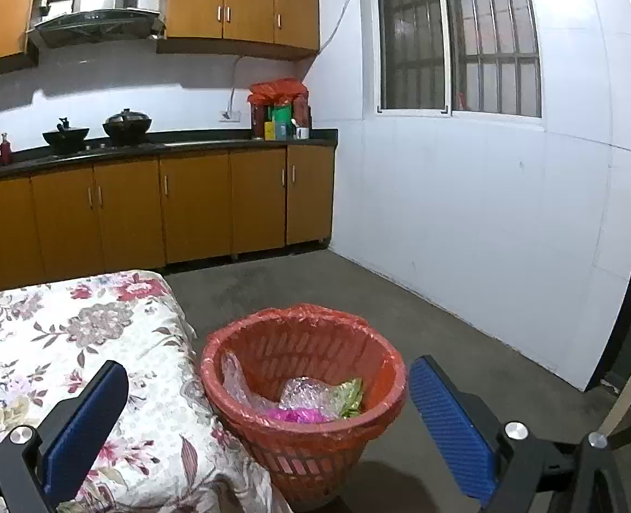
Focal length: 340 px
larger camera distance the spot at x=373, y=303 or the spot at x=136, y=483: the spot at x=373, y=303
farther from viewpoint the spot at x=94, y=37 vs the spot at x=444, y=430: the spot at x=94, y=37
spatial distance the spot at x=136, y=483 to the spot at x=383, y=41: 7.8 ft
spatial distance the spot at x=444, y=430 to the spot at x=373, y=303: 5.5 ft
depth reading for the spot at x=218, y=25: 5.8 ft
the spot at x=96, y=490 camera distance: 0.7 ft
